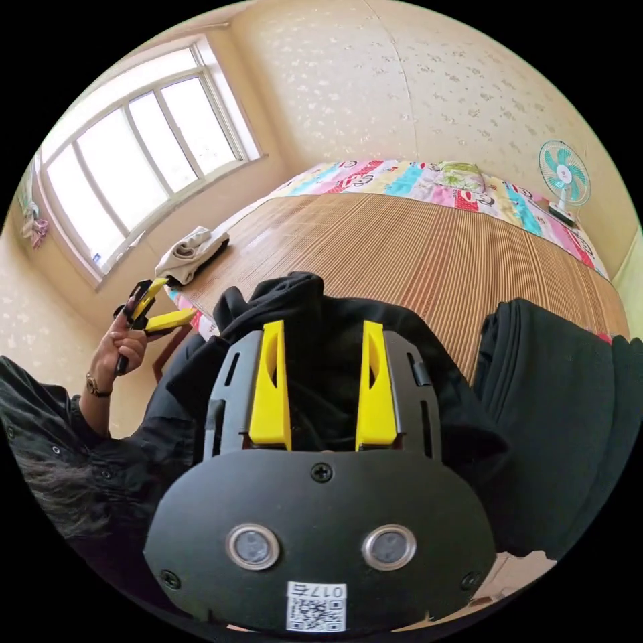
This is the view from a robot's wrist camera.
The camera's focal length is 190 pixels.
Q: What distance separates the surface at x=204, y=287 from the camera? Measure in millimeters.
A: 526 mm
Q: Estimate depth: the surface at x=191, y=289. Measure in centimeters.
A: 55.2 cm
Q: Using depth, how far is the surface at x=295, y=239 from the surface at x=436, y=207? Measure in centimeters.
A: 48.7 cm
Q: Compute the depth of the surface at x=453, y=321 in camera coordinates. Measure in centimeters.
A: 26.6 cm
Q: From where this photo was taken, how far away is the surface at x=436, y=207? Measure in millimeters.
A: 474 mm
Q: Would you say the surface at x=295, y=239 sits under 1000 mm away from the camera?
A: Yes
